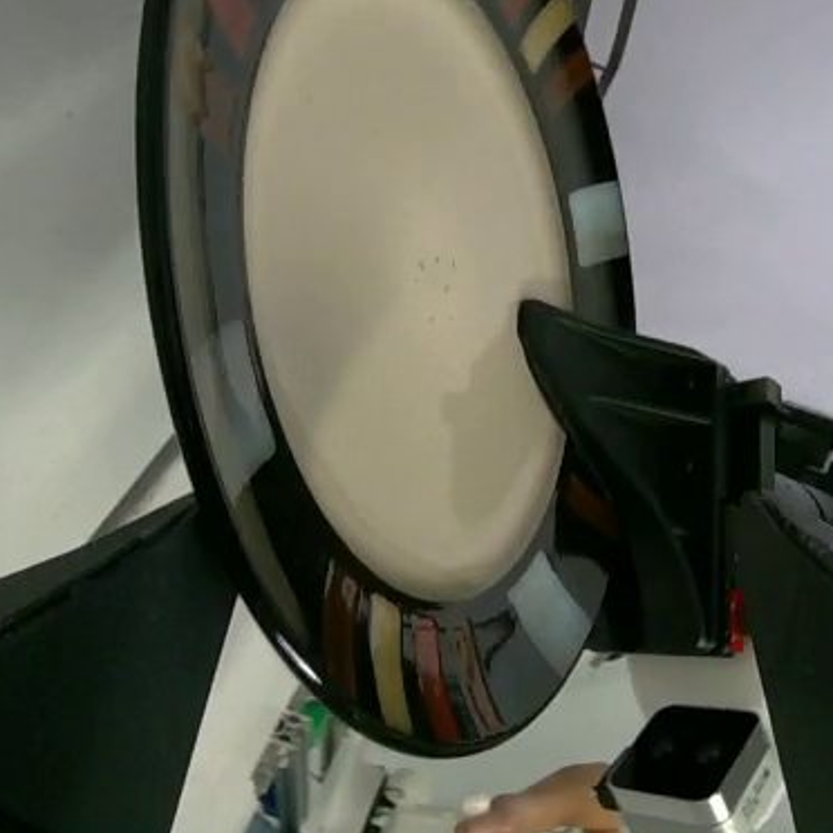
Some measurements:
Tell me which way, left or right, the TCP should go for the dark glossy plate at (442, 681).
It's left for the dark glossy plate at (442, 681).
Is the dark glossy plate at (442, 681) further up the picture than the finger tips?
No.
